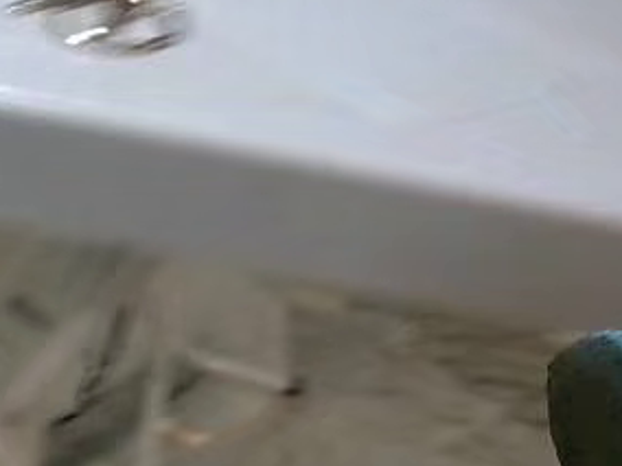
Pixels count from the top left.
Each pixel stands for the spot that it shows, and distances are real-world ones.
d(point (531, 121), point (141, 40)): 13.6 centimetres.
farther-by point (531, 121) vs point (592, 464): 22.6 centimetres.
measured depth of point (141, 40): 30.1 centimetres.
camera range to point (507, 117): 32.1 centimetres.
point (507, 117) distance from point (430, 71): 3.5 centimetres.
